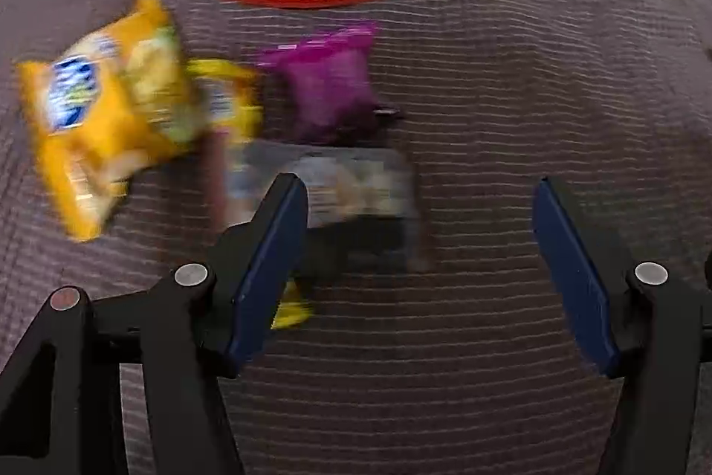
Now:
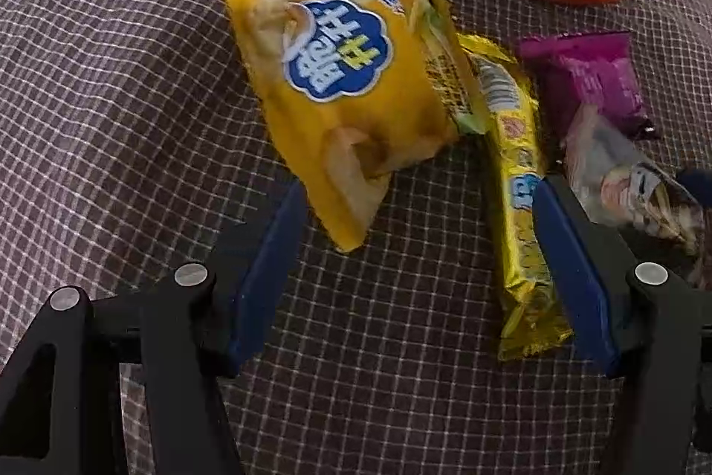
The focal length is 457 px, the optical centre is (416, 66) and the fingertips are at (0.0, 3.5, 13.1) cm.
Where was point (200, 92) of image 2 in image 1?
[21, 143]
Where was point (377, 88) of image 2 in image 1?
[90, 118]
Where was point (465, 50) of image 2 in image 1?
[191, 75]
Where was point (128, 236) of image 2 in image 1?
out of view
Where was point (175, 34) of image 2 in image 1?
[5, 104]
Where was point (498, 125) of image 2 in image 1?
[213, 132]
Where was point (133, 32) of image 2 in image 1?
out of view
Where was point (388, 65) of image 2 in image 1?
[100, 100]
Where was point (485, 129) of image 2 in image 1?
[194, 138]
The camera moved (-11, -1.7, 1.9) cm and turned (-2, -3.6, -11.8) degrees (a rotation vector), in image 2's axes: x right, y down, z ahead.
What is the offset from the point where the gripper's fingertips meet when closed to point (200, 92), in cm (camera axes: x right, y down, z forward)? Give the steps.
In image 1: (21, 143)
Lens distortion: too large to triangulate
Estimated depth ≈ 16.3 cm
Right of the camera ≈ -8.4 cm
Down from the camera ≈ 1.0 cm
From the fingertips = (right, down, depth) − fingertips = (-8.4, 1.0, 16.3) − (0.0, 3.5, 13.1) = (-8.4, -2.5, 3.2) cm
Would closing now pinch that exact spot? no
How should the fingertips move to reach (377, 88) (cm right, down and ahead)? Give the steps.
In image 1: (90, 118)
Lens distortion: too large to triangulate
Estimated depth ≈ 13.5 cm
Right of the camera = (x − centre x) × depth ÷ focal length = (377 − 416) × 13.5 ÷ 457 = -1.2 cm
Down from the camera = (y − centre y) × depth ÷ focal length = (88 − 66) × 13.5 ÷ 457 = 0.6 cm
From the fingertips = (right, down, depth) − fingertips = (-1.2, 0.6, 13.5) − (0.0, 3.5, 13.1) = (-1.2, -2.9, 0.4) cm
Would closing now pinch that exact spot? no
